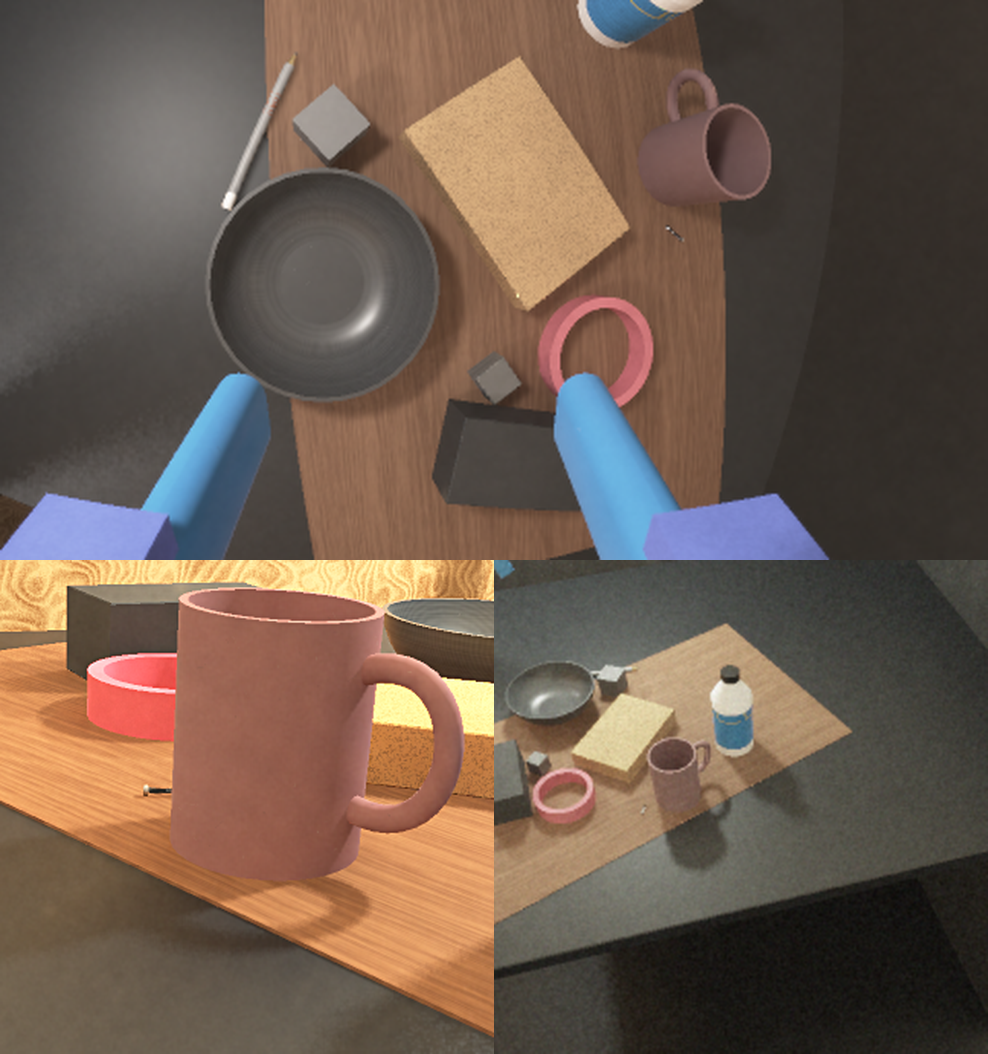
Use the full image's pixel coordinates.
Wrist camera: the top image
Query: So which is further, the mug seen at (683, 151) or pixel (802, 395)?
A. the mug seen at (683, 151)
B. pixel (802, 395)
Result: B
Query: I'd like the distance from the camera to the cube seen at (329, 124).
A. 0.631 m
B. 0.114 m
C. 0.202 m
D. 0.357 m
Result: D
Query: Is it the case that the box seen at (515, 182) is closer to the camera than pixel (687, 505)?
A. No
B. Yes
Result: B
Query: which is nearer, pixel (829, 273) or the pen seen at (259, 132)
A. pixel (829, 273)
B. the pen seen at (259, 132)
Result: B
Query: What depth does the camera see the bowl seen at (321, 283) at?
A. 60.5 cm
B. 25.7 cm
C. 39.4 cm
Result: C
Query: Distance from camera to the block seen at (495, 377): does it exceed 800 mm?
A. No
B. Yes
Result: A
